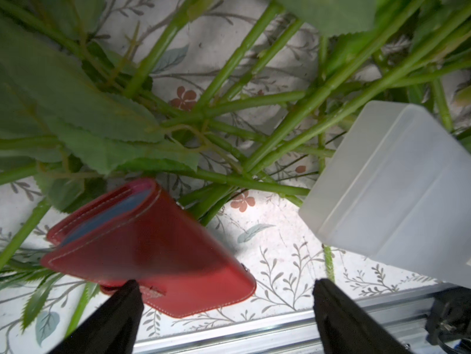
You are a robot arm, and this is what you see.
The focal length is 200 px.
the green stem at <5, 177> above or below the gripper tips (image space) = Above
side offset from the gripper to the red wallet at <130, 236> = Left by 4.3 cm
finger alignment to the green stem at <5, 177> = Left by 11.0 cm and up by 4.3 cm
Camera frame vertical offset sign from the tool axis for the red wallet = Up
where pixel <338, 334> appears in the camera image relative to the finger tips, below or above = Below
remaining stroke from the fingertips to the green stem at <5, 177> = 2.6 cm
